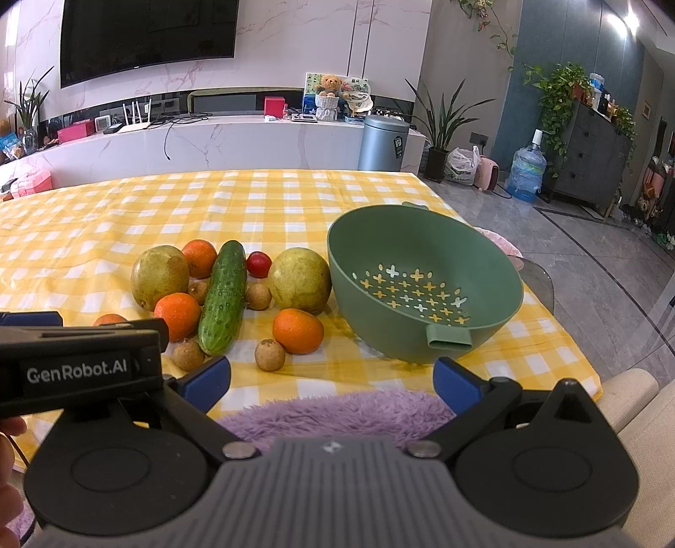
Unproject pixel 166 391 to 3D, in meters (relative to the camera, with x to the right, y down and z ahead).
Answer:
(-0.048, 0.031, 0.078)

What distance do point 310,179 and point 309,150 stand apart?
1192 mm

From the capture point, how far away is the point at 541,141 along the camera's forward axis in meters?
1.893

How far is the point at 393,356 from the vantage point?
257 millimetres

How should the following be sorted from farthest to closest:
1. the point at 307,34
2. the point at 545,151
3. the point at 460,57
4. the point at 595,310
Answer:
the point at 545,151 → the point at 460,57 → the point at 307,34 → the point at 595,310

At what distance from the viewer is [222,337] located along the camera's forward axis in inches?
9.52

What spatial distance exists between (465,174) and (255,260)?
78.33 inches

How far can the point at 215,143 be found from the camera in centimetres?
152.1

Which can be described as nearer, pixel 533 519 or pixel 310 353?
pixel 533 519

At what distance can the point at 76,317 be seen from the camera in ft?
0.839

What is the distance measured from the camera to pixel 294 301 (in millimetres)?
280

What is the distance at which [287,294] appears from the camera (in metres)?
0.280

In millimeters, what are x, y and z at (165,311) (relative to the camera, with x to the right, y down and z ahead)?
(-144, 24, 242)

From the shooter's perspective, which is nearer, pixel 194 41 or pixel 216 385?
pixel 216 385

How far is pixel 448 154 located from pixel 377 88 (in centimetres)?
64.9

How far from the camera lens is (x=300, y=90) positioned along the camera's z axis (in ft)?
5.438

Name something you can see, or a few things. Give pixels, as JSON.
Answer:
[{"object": "purple fluffy cushion", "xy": [338, 415]}]

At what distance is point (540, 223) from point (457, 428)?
2.165 metres
